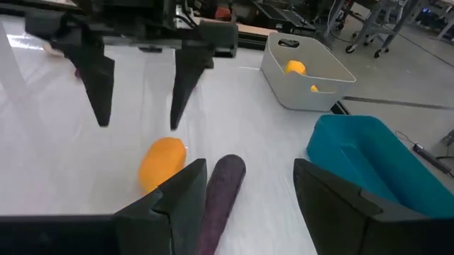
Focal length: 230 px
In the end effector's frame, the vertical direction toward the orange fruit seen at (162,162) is down.
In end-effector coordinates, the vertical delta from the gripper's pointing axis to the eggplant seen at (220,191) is 10 cm down.
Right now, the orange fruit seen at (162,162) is 17 cm from the gripper tips.
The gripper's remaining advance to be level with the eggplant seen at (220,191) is 12 cm.
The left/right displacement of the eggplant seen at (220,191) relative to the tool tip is 2 cm to the left.
